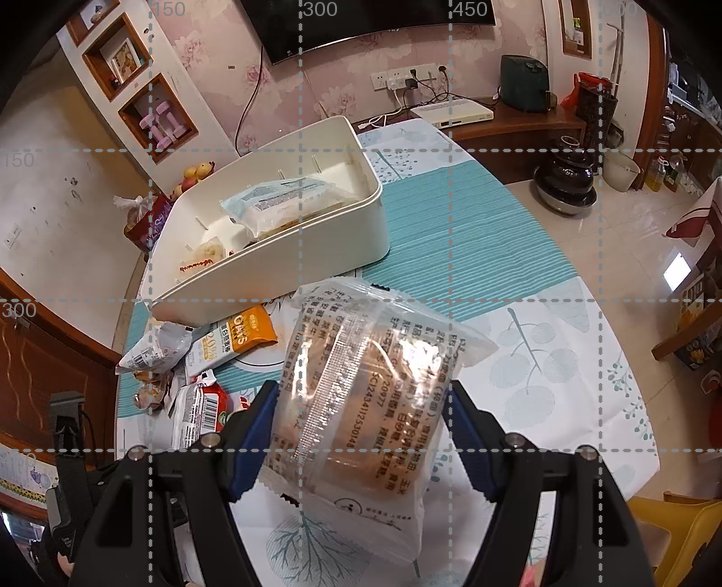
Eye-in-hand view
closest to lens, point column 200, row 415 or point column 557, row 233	Point column 200, row 415.
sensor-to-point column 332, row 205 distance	12.9 inches.
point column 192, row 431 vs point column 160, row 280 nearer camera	Point column 192, row 431.
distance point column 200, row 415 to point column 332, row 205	11.1 inches.
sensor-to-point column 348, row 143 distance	14.6 inches.
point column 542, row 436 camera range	6.4 inches.
